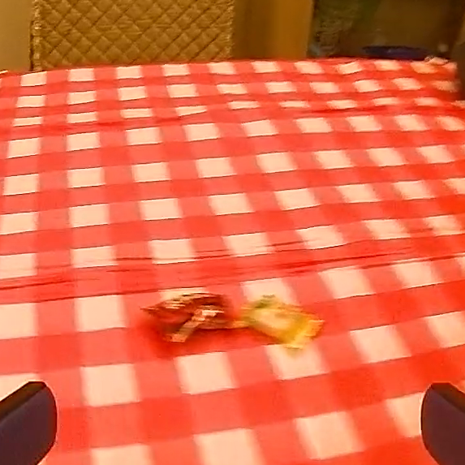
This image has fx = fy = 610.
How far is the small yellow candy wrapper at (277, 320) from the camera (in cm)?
37.4
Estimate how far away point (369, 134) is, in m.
0.585
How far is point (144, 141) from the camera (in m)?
0.543
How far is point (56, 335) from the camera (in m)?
0.352
